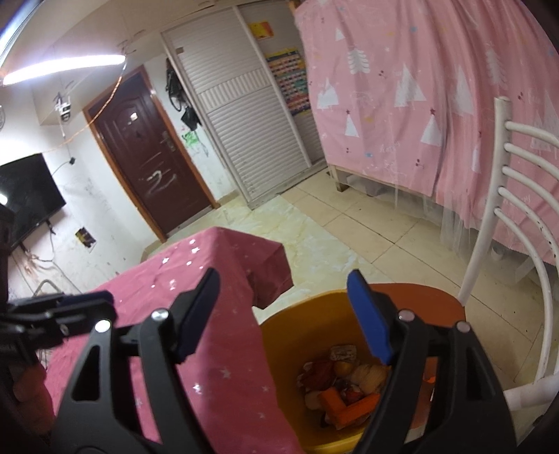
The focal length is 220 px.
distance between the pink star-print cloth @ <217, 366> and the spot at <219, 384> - 1.8 cm.
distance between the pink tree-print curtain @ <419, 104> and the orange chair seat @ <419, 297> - 85.6 cm.
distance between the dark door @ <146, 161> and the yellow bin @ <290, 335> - 260.6 cm.
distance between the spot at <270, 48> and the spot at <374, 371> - 240.1 cm.
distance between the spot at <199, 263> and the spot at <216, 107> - 179.3 cm.
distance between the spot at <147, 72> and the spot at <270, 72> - 148.0 cm.
